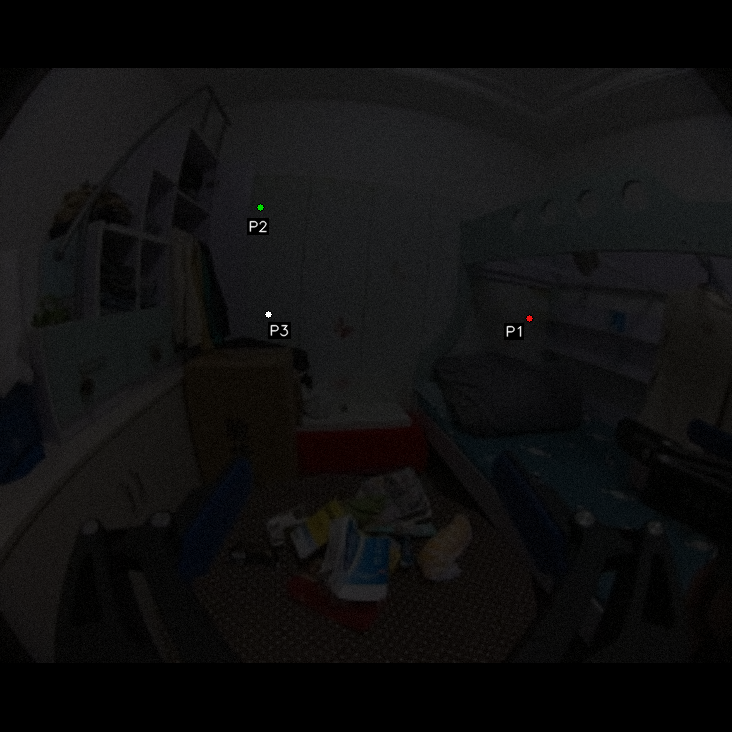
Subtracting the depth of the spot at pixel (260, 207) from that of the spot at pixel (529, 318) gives 0.49 meters.
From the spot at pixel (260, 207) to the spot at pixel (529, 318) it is 2.10 meters.
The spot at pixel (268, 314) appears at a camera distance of 1.72 meters.
